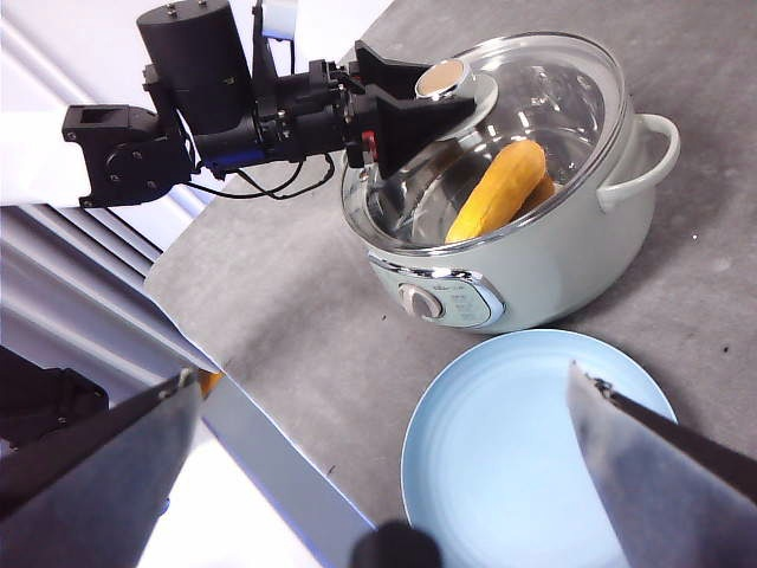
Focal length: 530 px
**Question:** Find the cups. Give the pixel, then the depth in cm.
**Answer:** I don't see the cups anywhere in the frame.

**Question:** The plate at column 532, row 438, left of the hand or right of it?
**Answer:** right

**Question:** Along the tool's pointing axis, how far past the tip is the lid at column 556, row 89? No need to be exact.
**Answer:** 37 cm

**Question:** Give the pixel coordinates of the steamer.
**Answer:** column 556, row 255

